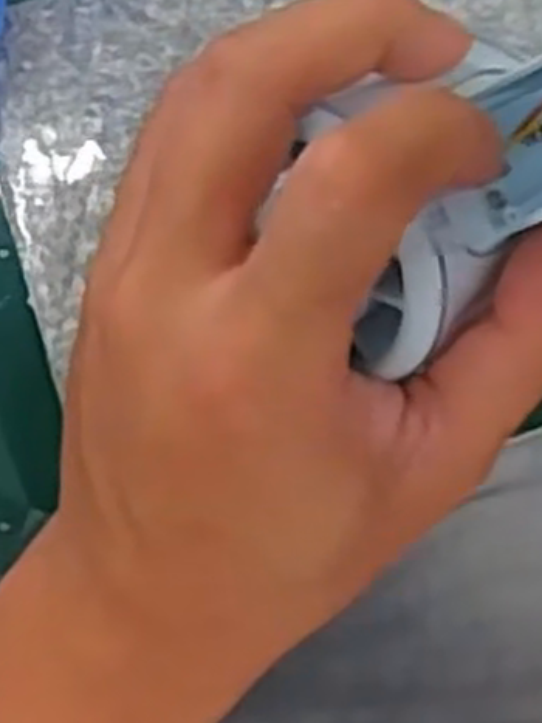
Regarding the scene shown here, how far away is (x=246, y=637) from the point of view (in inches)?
9.71

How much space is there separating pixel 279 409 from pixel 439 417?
4.2 centimetres

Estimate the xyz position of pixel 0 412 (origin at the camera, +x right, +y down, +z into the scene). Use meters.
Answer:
(-0.063, 0.012, 0.284)

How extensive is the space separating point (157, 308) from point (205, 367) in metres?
0.015

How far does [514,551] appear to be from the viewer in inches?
18.36

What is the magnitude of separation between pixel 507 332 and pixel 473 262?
0.014 m

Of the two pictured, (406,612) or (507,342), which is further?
(406,612)

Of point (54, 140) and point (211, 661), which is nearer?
point (211, 661)

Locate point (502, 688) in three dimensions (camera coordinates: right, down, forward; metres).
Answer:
(0.079, 0.113, 0.454)

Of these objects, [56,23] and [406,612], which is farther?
[406,612]

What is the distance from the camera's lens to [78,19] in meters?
0.276

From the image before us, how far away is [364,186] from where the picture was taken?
185mm

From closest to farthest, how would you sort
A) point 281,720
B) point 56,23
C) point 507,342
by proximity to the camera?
point 507,342
point 56,23
point 281,720

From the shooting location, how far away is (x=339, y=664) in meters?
0.450

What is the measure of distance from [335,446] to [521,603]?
10.69 inches

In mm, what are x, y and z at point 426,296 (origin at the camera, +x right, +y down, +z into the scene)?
(27, -12, 221)

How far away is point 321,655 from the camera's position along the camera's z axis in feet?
1.477

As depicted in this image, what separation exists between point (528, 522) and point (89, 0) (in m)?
0.276

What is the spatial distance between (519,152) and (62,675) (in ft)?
0.446

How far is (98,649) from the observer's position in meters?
0.247

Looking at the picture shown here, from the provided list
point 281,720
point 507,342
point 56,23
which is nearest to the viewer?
point 507,342

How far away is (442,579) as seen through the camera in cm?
45.7

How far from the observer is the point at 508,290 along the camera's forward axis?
230 mm
